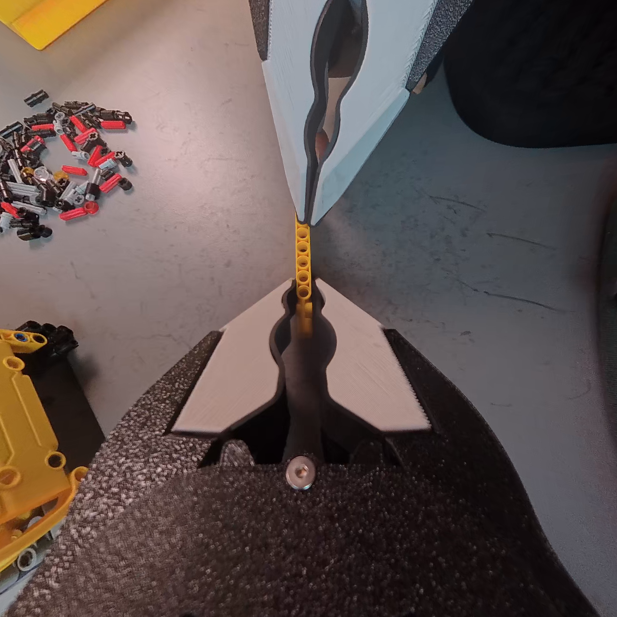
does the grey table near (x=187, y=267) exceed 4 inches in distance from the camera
yes
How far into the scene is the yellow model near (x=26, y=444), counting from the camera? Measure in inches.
approx. 3.9 inches
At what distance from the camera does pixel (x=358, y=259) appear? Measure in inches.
approx. 6.2 inches
